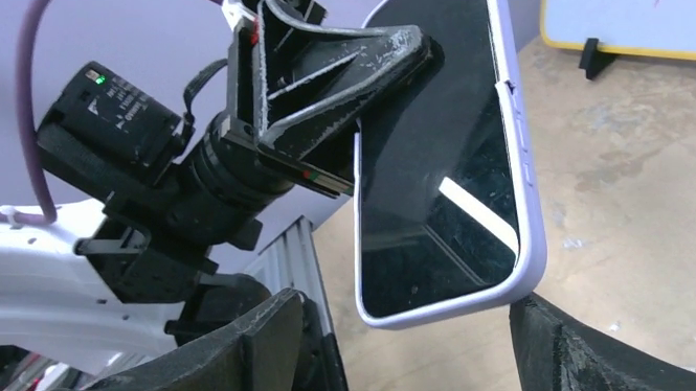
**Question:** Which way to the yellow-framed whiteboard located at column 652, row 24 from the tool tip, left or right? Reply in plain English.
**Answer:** I'm going with right.

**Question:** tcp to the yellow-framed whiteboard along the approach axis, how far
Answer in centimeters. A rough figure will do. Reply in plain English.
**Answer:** About 33 centimetres along the axis.

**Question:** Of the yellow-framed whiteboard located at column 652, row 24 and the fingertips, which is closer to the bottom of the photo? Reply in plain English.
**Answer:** The fingertips are closer to the bottom edge than the yellow-framed whiteboard located at column 652, row 24.

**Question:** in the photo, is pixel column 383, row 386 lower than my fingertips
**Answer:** Yes.

